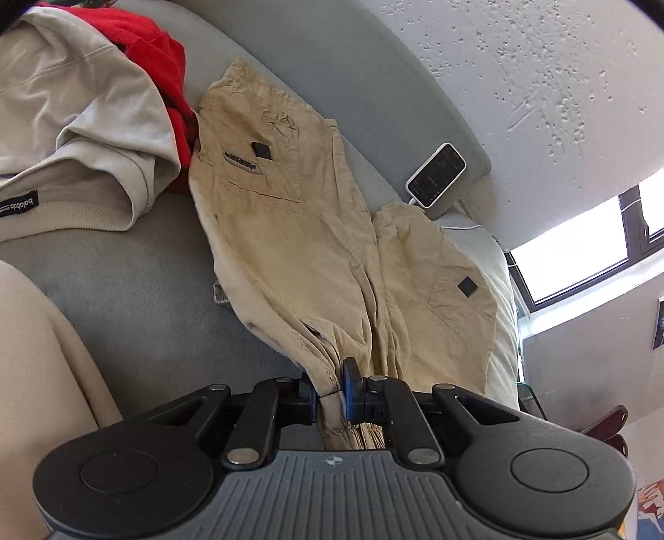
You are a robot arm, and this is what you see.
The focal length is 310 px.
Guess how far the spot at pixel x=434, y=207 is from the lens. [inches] Maybe 27.8 in.
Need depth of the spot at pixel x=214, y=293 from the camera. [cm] The camera is 21.5 cm from the spot at pixel x=214, y=293.
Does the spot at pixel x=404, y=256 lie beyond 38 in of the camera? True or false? False.
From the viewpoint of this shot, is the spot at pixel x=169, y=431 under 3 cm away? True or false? False.
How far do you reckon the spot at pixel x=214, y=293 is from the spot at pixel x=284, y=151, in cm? It's about 26.3 cm.
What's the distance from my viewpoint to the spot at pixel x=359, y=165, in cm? Maybe 58.2 cm.
